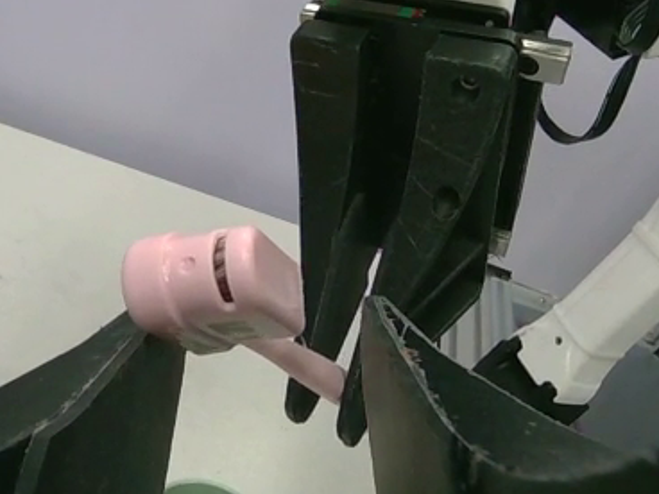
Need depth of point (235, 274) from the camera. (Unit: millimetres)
108 millimetres.
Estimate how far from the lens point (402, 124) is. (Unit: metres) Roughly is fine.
0.22 metres.
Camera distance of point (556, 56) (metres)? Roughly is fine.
0.20 metres.
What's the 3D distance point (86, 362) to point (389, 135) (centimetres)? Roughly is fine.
15 centimetres.
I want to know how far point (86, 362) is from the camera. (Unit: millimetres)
100 millimetres.
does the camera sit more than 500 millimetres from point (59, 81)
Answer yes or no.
Yes.
